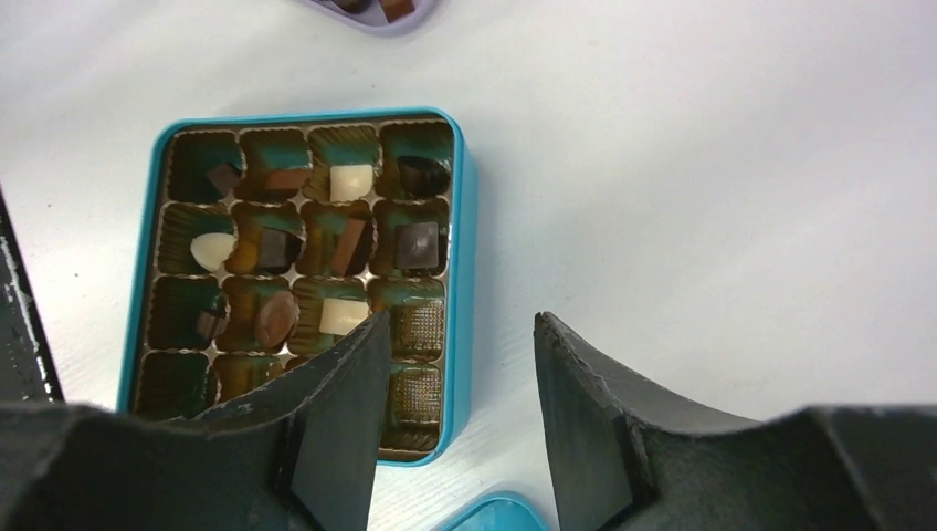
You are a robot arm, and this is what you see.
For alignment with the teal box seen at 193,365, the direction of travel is left.
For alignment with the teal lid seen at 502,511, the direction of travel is right.
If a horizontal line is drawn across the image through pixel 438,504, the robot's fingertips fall above it.
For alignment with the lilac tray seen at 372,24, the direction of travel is left.
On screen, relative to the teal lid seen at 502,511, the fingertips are higher.
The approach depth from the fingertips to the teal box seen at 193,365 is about 5 centimetres.
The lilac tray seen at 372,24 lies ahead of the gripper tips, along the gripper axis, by 25 centimetres.
